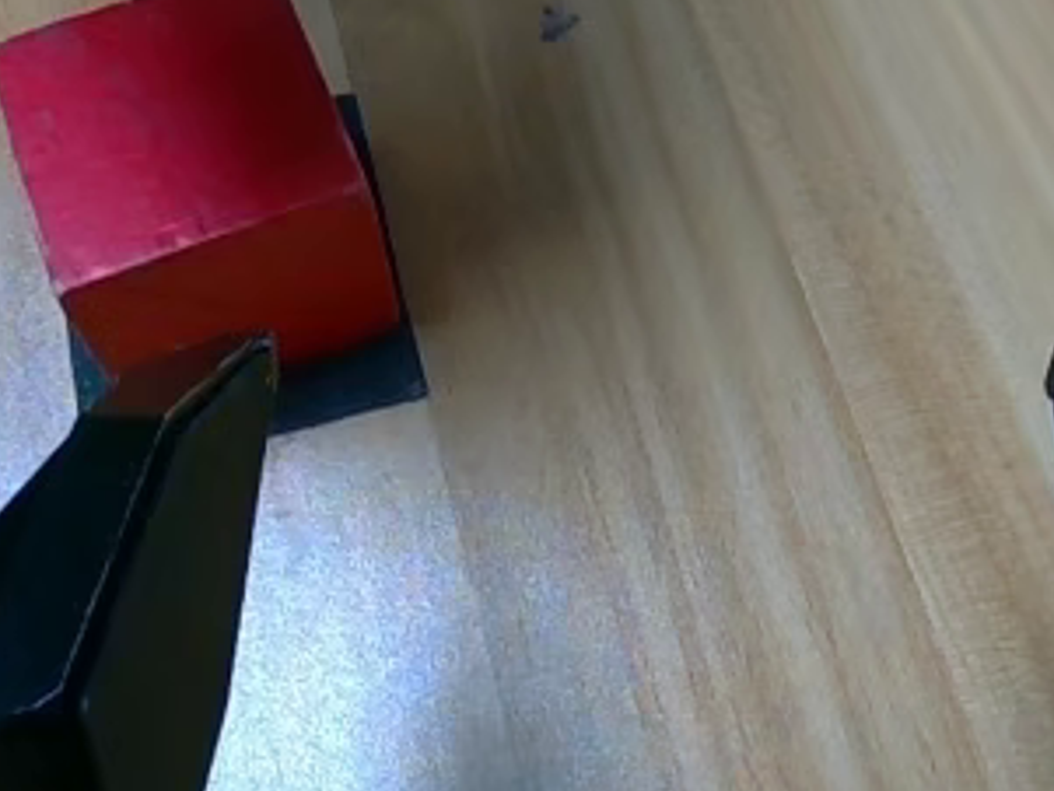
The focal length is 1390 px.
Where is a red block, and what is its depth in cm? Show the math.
Pixel: (173, 127)
Edge pixels: (42, 237), (348, 138)
Apparent size = sqrt((348 - 42)**2 + (237 - 138)**2) = 322 px
Actual size ~ 3.9 cm
Distance from the camera = focal length * actual size / apparent size = 1390 * 3.9 / 322 = 16.8 cm
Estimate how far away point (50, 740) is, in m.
0.078
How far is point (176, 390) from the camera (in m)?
0.108
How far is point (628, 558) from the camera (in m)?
0.190
